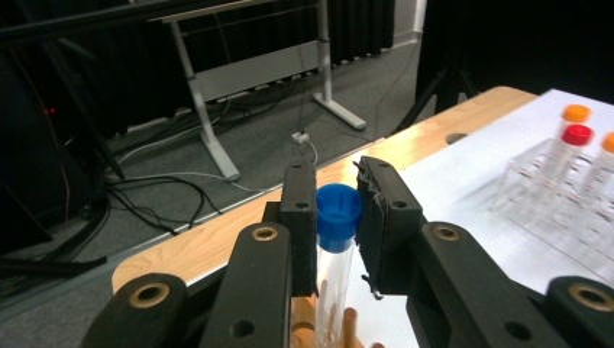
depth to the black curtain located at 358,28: 232.4 cm
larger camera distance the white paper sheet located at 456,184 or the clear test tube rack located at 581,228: The white paper sheet
